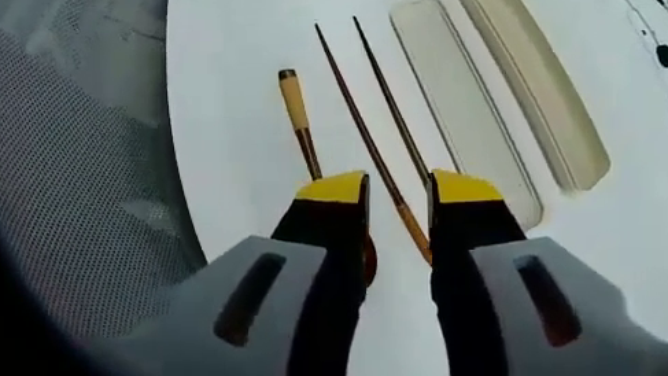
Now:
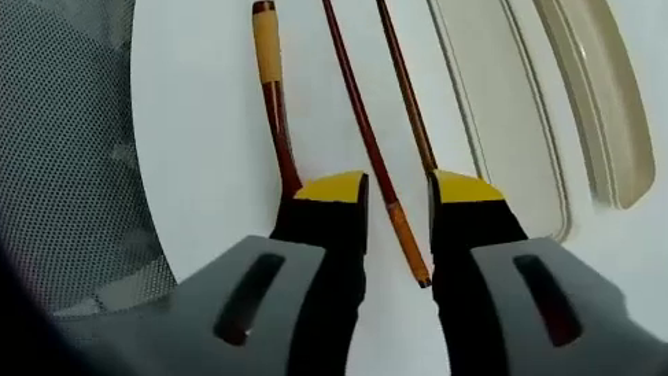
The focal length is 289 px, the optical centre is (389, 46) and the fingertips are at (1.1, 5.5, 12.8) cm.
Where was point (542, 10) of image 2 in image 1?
[497, 58]
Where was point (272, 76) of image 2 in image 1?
[301, 124]
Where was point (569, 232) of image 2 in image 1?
[543, 216]
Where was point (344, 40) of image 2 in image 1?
[352, 96]
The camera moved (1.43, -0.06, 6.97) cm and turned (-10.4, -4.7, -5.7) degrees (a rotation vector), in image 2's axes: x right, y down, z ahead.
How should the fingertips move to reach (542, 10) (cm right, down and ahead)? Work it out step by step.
In image 1: (497, 58)
Lens distortion: too large to triangulate
Depth by eye ≈ 20.1 cm
Right of the camera ≈ 11.9 cm
Down from the camera ≈ -2.8 cm
Offset = (right, down, depth) - fingertips = (11.9, -2.8, 20.1) - (1.1, 5.5, 12.8) = (10.8, -8.3, 7.3) cm
Between the fingers? no
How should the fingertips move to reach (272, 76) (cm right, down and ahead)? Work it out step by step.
In image 1: (301, 124)
Lens distortion: small
With the camera's turn undone = (301, 124) rotated by (10.4, 4.7, 5.7) degrees = (324, 61)
Disparity in x = 324 - 272 = 52 px
Pixels from centre = 324 - 389 = -65 px
Depth = (focal length × move right - pixels from centre × move ahead) / disparity = (289 × 1.43 - (-65) × 6.97) / 52 = (413.27 - (-453.05)) / 52 = 866.32 / 52 = 16.7 cm
Right of the camera ≈ -7.2 cm
Down from the camera ≈ 1.8 cm
Offset = (right, down, depth) - fingertips = (-7.2, 1.8, 16.7) - (1.1, 5.5, 12.8) = (-8.3, -3.7, 3.9) cm
Between the fingers? no
